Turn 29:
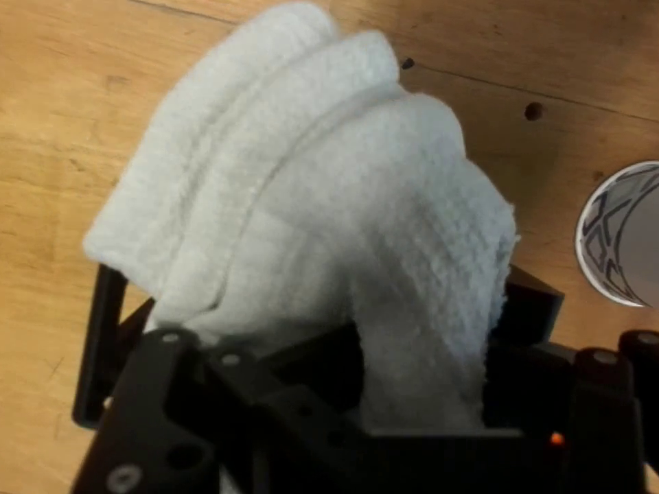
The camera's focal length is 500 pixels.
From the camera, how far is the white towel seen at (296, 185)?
12.6 centimeters

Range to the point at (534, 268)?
28.2 centimeters

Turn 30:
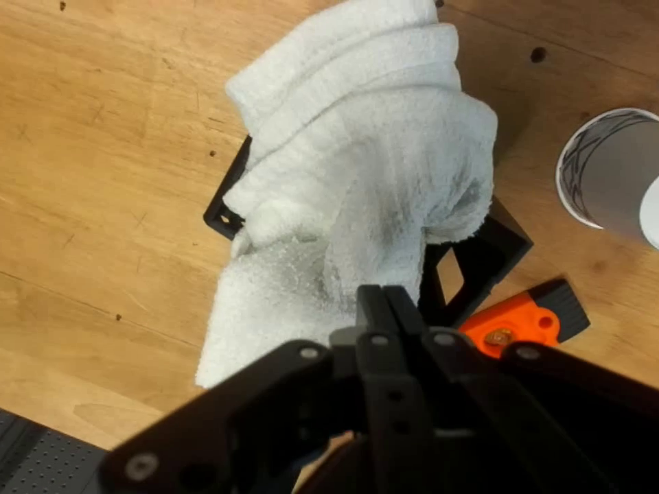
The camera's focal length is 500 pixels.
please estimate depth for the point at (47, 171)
38.2 centimeters

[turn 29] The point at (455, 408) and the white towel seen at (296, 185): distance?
6.5 centimeters

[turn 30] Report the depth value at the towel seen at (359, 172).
18.6 centimeters

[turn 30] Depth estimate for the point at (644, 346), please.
38.1 centimeters

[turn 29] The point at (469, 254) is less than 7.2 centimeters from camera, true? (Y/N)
N

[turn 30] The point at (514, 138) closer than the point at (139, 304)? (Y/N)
Y

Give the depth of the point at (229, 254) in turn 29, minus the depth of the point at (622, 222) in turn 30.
-14.7 centimeters

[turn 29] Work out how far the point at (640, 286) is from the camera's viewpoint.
24.5 centimeters

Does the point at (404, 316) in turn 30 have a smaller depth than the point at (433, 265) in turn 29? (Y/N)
N

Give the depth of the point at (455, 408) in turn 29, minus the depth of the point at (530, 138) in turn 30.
-21.9 centimeters

